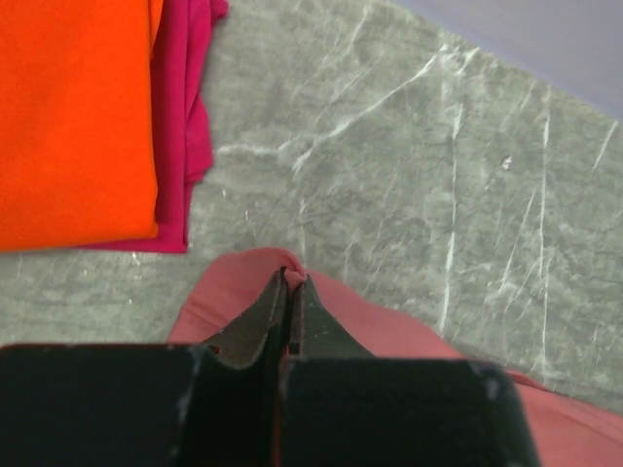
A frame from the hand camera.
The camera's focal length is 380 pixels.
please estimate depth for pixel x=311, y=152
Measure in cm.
27.7

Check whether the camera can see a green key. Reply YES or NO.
NO

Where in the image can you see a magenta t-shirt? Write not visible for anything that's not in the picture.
x=188, y=117

